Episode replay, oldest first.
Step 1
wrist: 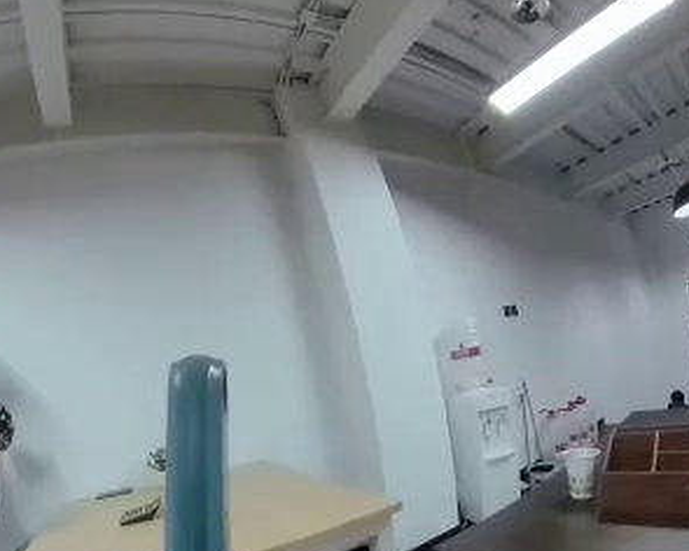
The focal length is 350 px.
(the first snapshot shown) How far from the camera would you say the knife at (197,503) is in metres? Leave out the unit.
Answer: 0.07
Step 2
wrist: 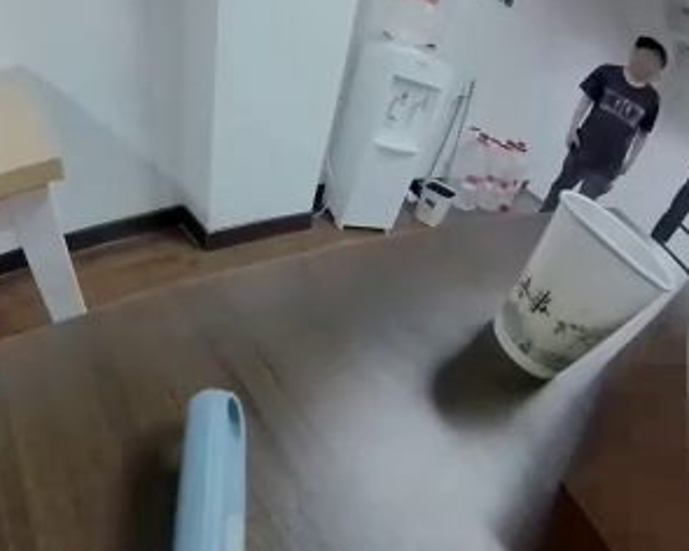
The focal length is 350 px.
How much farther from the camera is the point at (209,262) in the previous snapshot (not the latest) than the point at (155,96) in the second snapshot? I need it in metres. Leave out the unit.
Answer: 0.59
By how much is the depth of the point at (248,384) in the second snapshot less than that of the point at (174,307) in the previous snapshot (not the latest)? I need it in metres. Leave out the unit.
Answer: 1.41
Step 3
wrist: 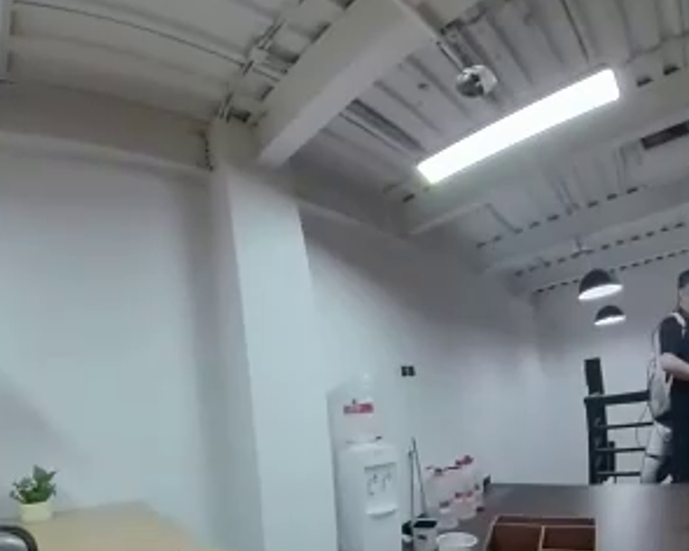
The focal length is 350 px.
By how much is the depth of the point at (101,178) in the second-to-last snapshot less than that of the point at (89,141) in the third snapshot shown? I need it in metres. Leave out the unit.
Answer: 0.39
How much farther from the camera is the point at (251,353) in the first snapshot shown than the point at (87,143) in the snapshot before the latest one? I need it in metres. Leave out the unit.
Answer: 0.64
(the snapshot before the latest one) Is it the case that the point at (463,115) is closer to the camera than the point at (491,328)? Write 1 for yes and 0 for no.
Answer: 0
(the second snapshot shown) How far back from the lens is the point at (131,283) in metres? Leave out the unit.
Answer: 1.16
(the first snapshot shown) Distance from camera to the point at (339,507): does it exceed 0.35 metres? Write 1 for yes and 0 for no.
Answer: 1
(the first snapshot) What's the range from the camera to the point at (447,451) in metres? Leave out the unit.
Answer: 1.90
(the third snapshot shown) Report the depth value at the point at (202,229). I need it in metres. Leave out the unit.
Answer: 1.95
